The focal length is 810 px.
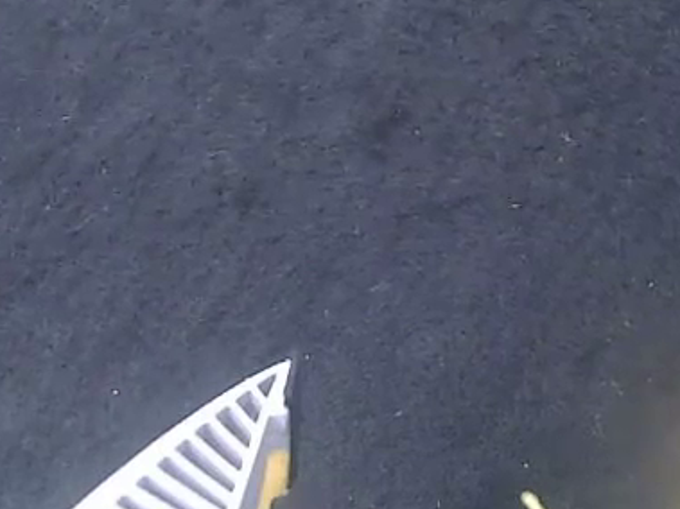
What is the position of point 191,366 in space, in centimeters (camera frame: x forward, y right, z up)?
(20.8, -3.7, -2.8)

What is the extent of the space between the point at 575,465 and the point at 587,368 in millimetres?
25

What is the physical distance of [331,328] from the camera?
0.690ft

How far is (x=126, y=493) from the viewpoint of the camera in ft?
0.328

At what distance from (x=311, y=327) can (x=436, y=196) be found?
49 millimetres

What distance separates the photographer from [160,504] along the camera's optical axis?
0.326 ft

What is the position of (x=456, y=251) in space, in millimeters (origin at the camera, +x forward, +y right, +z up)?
(216, 31, 1)

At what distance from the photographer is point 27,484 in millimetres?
199

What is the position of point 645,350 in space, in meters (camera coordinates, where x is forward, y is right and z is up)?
(0.208, 0.079, -0.025)

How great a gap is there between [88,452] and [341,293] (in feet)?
0.240

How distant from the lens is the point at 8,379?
207mm

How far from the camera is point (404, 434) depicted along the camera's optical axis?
0.666 feet

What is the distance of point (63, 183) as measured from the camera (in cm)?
22.3

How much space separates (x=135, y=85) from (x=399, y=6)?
7.8cm

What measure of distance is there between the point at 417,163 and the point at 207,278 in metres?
0.064

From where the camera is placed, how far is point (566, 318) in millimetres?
211

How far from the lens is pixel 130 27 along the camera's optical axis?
0.774 feet
